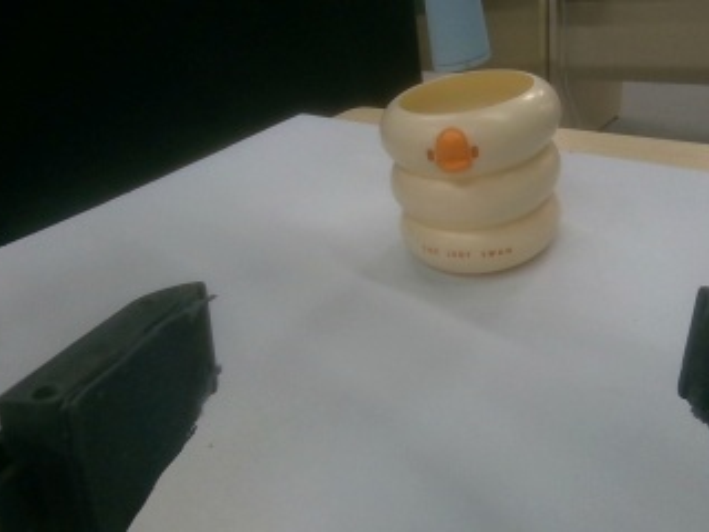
the spot at pixel (340, 495) distance from lens = 195 millimetres
the spot at pixel (362, 169) range from camera = 468 millimetres
distance to the spot at pixel (52, 158) minus distance to the spot at pixel (419, 435) = 477 millimetres
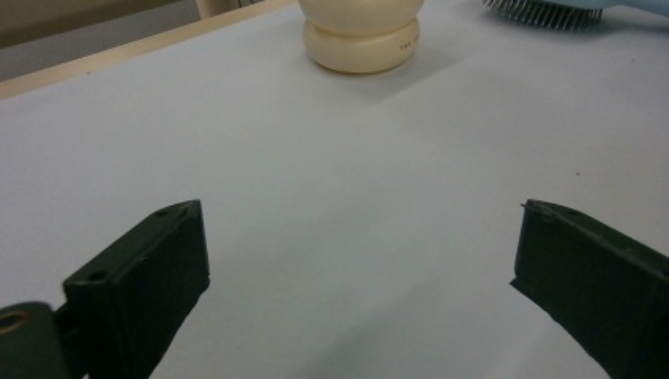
the spot at pixel (166, 202) distance from lens = 209 millimetres
the spot at pixel (638, 30) range from camera = 322 millimetres
distance to the spot at pixel (235, 307) minus distance to the spot at pixel (605, 236) = 92 millimetres
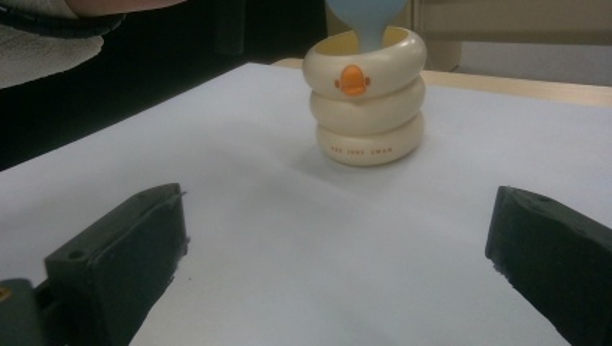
the spot at pixel (539, 153) distance from lens = 258 millimetres
the spot at pixel (527, 15) range from camera = 1298 millimetres
